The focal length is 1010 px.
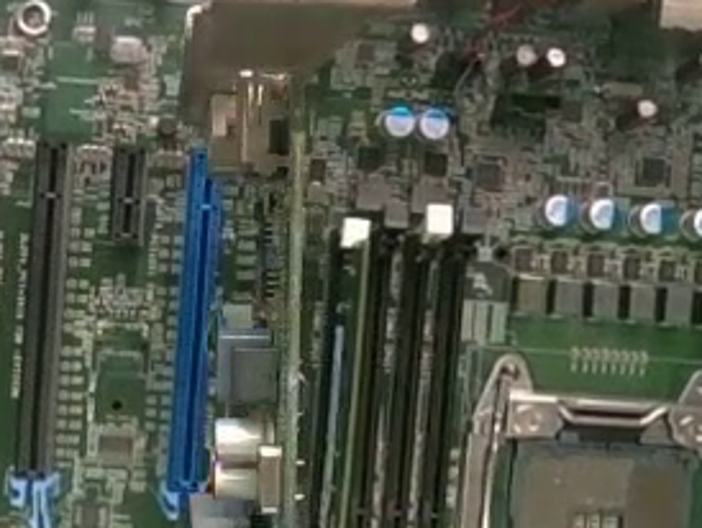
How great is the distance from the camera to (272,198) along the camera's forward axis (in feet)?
0.906

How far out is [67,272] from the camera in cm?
26.6

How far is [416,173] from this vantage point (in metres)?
0.285

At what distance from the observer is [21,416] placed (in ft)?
0.837

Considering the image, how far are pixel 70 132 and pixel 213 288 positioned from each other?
58 mm

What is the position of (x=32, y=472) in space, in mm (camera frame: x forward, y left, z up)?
(254, 83, -55)

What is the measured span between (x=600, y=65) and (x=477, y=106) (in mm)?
36

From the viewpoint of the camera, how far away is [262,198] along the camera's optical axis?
0.276 meters

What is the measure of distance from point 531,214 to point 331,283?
0.192 ft

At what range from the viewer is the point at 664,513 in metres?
0.294

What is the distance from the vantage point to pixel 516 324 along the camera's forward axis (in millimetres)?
289

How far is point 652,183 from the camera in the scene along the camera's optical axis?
0.296m

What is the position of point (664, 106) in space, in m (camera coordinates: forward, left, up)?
(0.299, -0.085, 0.043)

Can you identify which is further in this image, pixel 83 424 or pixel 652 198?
pixel 652 198

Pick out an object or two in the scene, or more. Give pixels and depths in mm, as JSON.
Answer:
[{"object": "motherboard", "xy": [108, 413], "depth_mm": 268}]

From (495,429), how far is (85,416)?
0.369 feet
